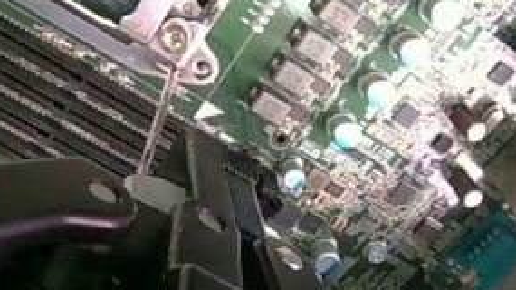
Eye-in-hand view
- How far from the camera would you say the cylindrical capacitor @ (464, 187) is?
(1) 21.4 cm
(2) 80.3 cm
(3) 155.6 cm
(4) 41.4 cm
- 1
